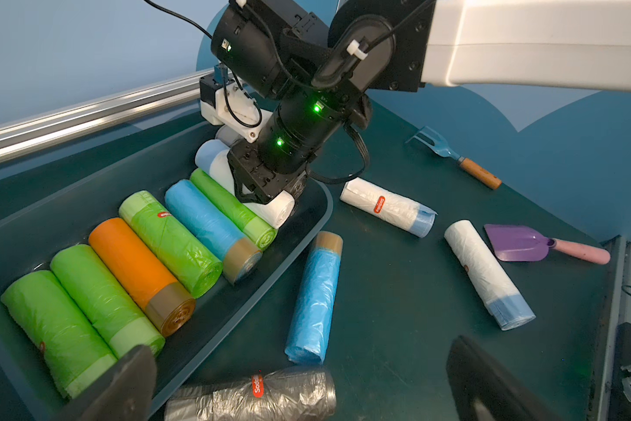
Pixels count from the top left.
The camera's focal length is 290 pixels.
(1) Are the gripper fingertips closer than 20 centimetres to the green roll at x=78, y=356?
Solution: No
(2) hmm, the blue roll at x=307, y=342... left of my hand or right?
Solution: Right
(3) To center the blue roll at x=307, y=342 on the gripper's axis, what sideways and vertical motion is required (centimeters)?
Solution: Right: 1.1 centimetres, then down: 18.7 centimetres
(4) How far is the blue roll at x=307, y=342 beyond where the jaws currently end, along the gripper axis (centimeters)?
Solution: 13.6 centimetres
